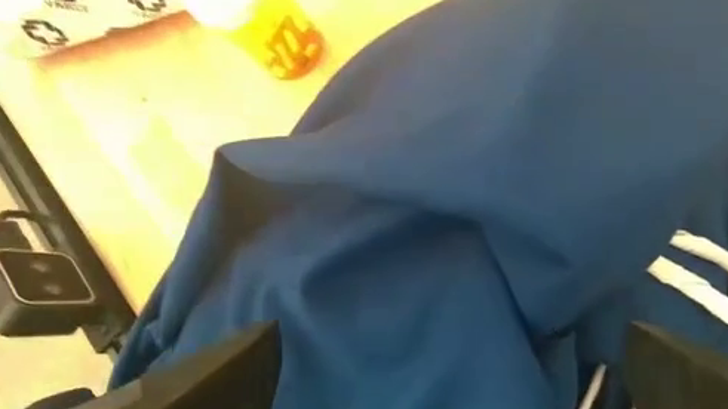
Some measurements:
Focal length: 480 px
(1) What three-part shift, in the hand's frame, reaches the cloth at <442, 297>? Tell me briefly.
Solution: Go 0.1 inches to the left, 0.1 inches up and 1.0 inches forward.
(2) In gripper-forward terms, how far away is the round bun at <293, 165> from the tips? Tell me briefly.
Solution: I don't see a round bun.
